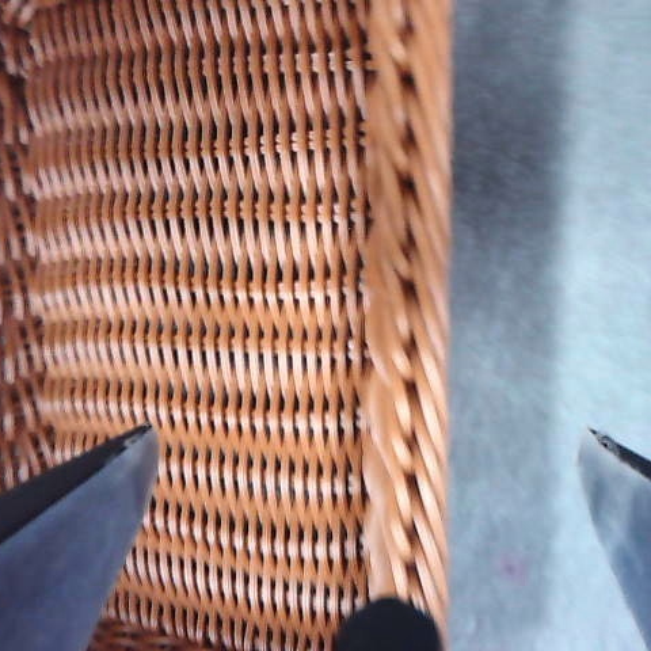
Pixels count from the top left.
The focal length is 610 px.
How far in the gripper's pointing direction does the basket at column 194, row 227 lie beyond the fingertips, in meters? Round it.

About 0.08 meters

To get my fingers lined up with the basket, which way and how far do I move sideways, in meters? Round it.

0.06 meters left

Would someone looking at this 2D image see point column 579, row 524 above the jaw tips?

No

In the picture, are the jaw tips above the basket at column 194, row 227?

No

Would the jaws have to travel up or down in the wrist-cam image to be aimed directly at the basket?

Up

